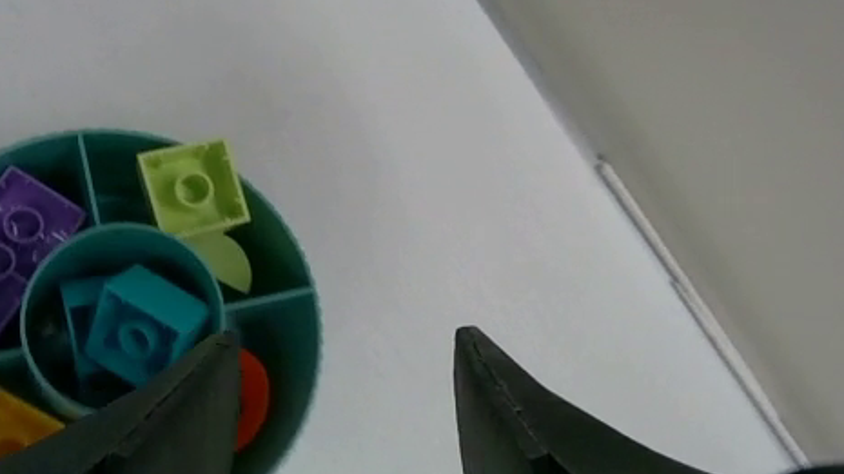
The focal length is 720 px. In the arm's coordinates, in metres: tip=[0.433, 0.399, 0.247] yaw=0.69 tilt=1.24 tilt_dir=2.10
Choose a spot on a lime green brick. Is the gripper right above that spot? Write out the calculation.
Lime green brick: pixel (189, 178)
Spot straight below the gripper: (159, 431)
Error right in the image ~ -0.017 m (measured in the arm's xy plane; from this camera angle, the point appears right of the landing spot)
Error up in the image ~ 0.079 m
Image right, in the arm's axes = (cos(yaw), sin(yaw)) = (cos(0.69), sin(0.69)) = (0.771, 0.637)
Image up, in the arm's axes = (-sin(yaw), cos(yaw)) = (-0.637, 0.771)
Move = error right * image right + error up * image up = -0.017 * (0.771, 0.637) + 0.079 * (-0.637, 0.771) = (-0.063, 0.050) m
New position = tip + move = (0.433, 0.399) + (-0.063, 0.050) = (0.370, 0.449) m
Length of the move = sqrt((-0.063)**2 + 0.050**2) = 0.080 m
Lined up (within 0.02 m)? 0.080 >= 0.02, so no
